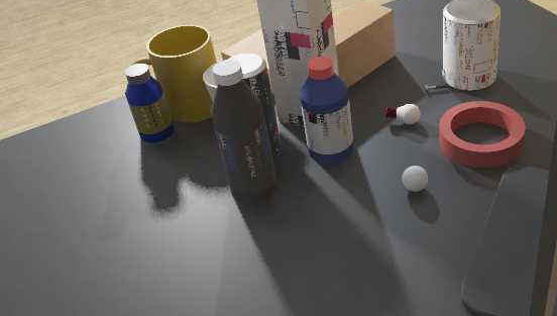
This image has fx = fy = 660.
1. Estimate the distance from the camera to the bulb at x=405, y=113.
83.9 cm
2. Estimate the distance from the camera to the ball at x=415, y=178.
73.8 cm
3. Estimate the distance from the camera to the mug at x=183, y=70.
87.6 cm
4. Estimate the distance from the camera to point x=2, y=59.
256.8 cm
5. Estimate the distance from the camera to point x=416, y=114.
83.7 cm
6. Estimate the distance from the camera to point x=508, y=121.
80.4 cm
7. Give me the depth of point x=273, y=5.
78.0 cm
